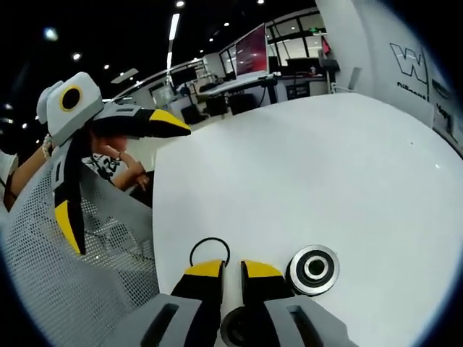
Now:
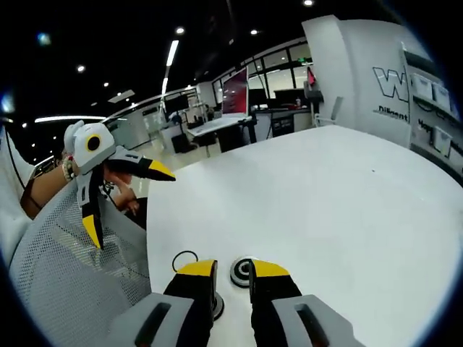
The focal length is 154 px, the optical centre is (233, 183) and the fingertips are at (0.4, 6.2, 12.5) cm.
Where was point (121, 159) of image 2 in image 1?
[110, 116]
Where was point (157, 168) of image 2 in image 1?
[161, 118]
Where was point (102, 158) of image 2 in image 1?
[84, 119]
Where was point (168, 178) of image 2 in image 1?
[178, 131]
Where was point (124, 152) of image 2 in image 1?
[114, 108]
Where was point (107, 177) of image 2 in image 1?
[96, 148]
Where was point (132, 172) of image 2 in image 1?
[127, 132]
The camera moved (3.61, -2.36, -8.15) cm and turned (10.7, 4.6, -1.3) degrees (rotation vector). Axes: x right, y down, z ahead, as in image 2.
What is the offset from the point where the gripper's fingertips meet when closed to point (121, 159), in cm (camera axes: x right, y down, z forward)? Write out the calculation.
In image 1: (110, 116)
Lens distortion: too large to triangulate
Depth ≈ 20.0 cm
Right of the camera ≈ -18.4 cm
Down from the camera ≈ -3.9 cm
From the fingertips = (right, down, depth) - fingertips = (-18.4, -3.9, 20.0) - (0.4, 6.2, 12.5) = (-18.8, -10.1, 7.5) cm
Is that point where the fingertips would close? no
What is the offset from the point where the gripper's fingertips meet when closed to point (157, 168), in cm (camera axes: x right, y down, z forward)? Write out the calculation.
In image 1: (161, 118)
Lens distortion: too large to triangulate
Depth ≈ 21.5 cm
Right of the camera ≈ -11.8 cm
Down from the camera ≈ -2.2 cm
From the fingertips = (right, down, depth) - fingertips = (-11.8, -2.2, 21.5) - (0.4, 6.2, 12.5) = (-12.2, -8.4, 9.0) cm
Is that point where the fingertips would close? no
